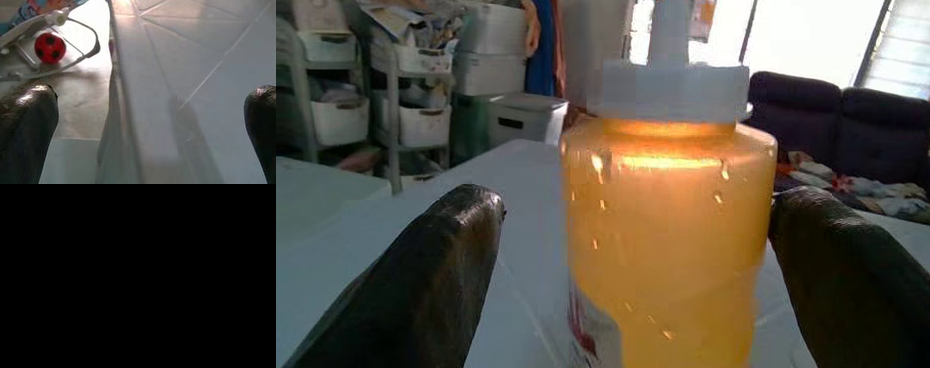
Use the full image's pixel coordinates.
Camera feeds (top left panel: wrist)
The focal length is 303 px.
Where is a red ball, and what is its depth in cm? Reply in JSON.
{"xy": [50, 48], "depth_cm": 134.8}
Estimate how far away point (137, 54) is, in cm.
25.8
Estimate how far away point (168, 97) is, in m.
0.212
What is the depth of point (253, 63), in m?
0.266
